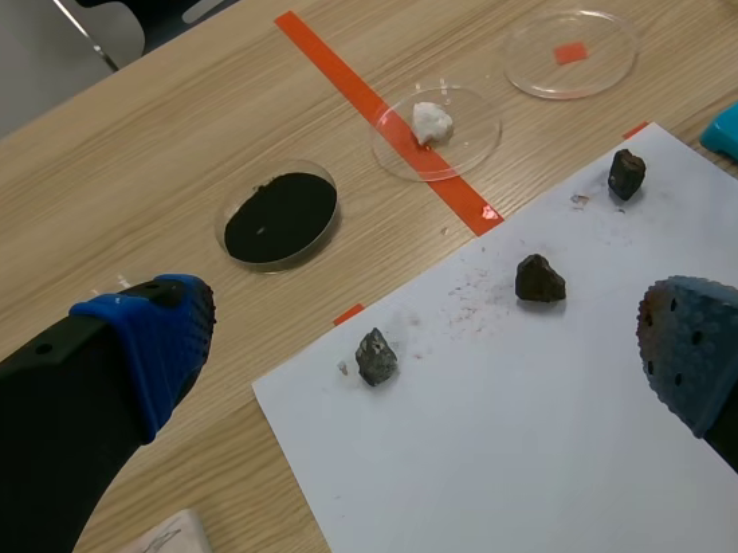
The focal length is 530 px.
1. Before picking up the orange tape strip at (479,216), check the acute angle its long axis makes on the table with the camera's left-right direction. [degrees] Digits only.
60
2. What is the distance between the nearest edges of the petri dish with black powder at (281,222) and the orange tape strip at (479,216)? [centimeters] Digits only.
5.0
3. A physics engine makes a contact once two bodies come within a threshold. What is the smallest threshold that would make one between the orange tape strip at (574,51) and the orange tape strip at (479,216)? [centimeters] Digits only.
11.6
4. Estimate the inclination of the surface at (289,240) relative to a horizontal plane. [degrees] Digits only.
3
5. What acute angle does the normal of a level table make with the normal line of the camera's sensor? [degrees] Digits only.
35
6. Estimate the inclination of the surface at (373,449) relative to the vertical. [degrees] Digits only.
90
